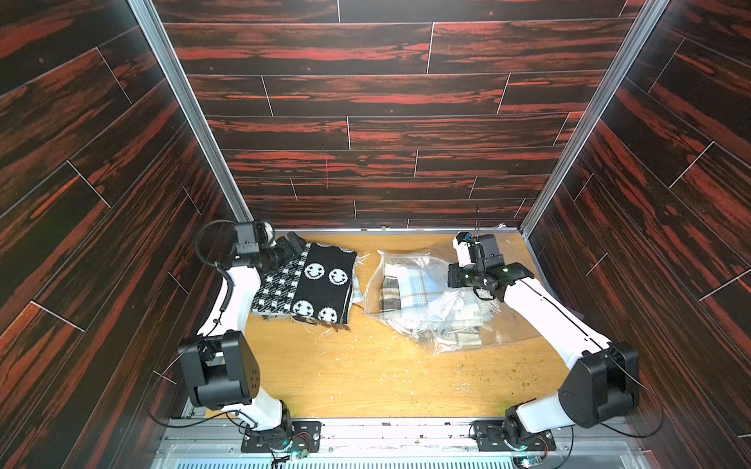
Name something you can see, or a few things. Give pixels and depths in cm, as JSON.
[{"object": "aluminium front rail", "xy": [606, 440], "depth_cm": 74.8}]
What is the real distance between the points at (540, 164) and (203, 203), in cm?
115.0
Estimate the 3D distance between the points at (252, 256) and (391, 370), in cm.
52.9
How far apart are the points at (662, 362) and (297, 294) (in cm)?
95.4
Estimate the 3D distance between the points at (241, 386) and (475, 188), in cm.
98.9
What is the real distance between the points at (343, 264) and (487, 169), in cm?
60.5
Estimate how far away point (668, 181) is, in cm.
64.8
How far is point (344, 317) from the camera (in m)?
0.92
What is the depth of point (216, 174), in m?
1.00
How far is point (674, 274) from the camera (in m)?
0.64
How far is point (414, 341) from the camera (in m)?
0.90
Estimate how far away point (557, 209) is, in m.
1.04
